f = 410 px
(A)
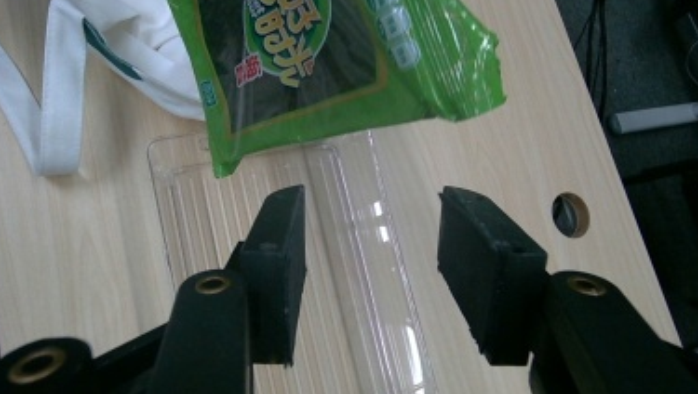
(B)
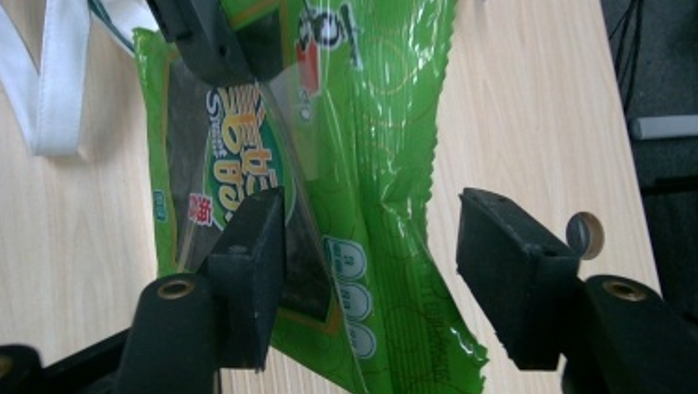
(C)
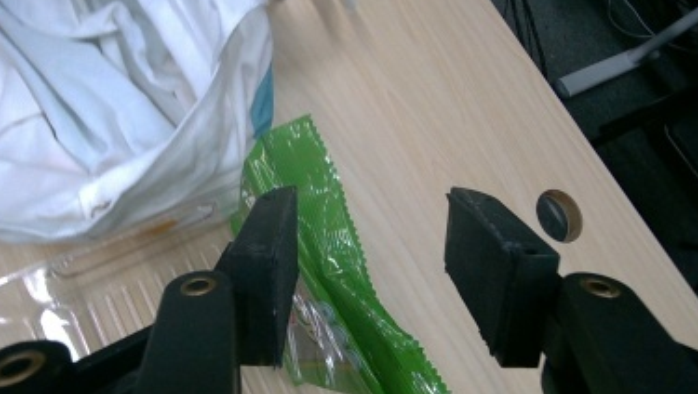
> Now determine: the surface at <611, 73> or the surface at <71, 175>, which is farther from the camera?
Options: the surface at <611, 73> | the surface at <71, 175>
the surface at <611, 73>
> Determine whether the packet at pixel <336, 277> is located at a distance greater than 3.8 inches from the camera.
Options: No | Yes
Yes
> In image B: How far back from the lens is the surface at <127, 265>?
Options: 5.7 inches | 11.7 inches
11.7 inches
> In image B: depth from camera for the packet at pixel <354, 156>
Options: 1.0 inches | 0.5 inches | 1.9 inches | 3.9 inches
3.9 inches
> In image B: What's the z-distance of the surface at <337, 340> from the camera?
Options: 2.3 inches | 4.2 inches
4.2 inches
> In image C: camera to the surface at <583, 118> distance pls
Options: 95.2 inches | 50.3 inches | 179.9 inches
50.3 inches
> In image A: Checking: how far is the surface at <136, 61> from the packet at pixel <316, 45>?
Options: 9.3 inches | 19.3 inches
9.3 inches
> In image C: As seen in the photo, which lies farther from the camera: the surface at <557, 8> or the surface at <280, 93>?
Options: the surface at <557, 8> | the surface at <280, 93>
the surface at <557, 8>
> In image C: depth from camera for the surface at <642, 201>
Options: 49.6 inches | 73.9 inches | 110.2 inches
49.6 inches
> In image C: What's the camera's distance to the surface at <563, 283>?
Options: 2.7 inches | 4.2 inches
2.7 inches
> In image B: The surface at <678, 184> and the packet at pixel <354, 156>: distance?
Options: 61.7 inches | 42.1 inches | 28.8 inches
42.1 inches
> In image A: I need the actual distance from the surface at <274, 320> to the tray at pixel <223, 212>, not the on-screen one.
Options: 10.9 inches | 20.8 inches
10.9 inches
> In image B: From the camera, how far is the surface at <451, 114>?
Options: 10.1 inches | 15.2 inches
15.2 inches
